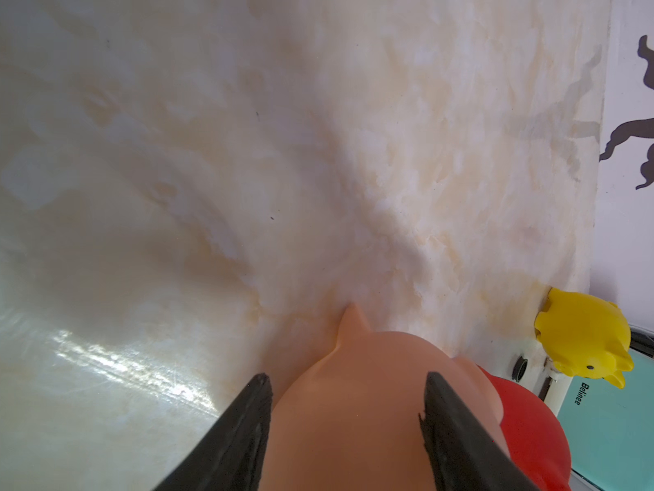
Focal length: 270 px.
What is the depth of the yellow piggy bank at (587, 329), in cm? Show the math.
Real size: about 10.9 cm
Edges: (576, 375), (595, 297)
Size in the image = sqrt((595 - 576)^2 + (375 - 297)^2) = 80 px
Distance = focal length * real size / size in the image = 270 * 10.9 / 80 = 36.8 cm
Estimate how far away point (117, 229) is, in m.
0.091
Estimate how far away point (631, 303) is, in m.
0.693
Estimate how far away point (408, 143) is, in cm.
16.5
